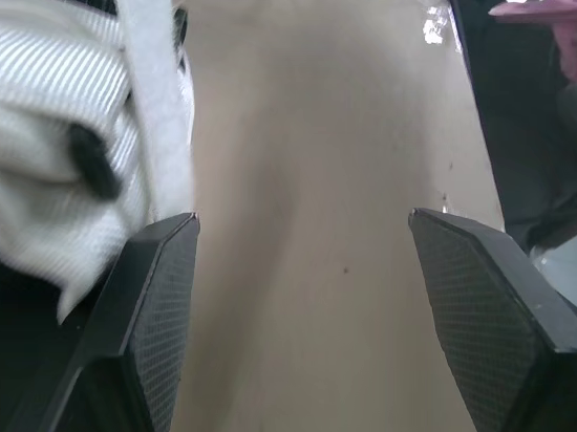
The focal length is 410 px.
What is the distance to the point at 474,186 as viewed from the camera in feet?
0.617

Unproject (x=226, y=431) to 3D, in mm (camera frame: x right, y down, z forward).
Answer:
(-16, 54, 104)

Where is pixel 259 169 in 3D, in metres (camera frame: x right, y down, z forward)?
(-0.011, -0.018, 0.157)

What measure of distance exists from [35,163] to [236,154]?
97mm

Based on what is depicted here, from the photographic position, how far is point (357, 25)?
0.240 m

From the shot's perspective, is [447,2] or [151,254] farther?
[447,2]

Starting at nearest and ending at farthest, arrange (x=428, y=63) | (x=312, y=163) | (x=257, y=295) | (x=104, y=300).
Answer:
(x=104, y=300)
(x=257, y=295)
(x=312, y=163)
(x=428, y=63)

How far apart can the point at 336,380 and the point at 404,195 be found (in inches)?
3.29

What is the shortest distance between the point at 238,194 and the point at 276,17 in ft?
0.411

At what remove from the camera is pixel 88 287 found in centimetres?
6.7

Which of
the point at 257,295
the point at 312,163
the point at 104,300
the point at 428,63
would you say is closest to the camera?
the point at 104,300

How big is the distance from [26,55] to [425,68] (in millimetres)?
213

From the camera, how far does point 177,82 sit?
3.53 inches

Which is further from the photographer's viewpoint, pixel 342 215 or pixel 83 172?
pixel 342 215

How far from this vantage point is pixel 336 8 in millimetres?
244

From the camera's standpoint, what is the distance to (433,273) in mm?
95

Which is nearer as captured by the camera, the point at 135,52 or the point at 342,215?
the point at 135,52

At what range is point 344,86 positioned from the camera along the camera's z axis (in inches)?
7.98

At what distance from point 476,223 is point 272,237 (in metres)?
0.072

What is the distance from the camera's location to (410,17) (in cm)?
26.4

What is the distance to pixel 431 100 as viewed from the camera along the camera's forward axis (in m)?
0.218

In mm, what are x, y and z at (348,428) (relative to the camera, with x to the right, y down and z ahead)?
(16, 56, 111)

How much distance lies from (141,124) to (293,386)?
0.079 m
